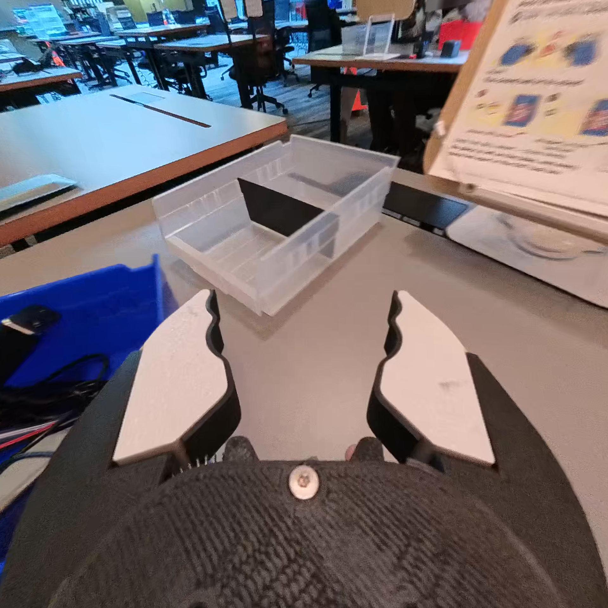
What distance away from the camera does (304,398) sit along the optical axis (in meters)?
0.255

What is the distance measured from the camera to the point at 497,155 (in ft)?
0.905

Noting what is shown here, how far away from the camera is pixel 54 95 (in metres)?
2.646

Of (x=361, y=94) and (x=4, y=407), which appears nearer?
(x=4, y=407)

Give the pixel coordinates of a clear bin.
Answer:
(276, 227)

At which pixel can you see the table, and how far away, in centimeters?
(312,362), 28.0 centimeters

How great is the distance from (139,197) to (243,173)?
1.064 feet

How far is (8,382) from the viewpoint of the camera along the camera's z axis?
25.5cm

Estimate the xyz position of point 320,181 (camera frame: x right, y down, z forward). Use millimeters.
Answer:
(31, -232, 483)

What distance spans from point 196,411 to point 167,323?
45 millimetres

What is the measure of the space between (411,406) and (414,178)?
58.7cm

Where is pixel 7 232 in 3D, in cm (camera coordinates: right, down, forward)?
(-51.9, -12.5, 44.6)

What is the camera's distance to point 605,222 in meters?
0.230

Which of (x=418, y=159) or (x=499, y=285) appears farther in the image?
(x=418, y=159)

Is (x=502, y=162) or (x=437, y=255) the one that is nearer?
(x=502, y=162)

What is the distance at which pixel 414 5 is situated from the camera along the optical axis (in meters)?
1.243

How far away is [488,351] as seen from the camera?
274 millimetres

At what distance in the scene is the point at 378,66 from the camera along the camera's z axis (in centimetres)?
137.4

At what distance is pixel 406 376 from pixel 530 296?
349 mm
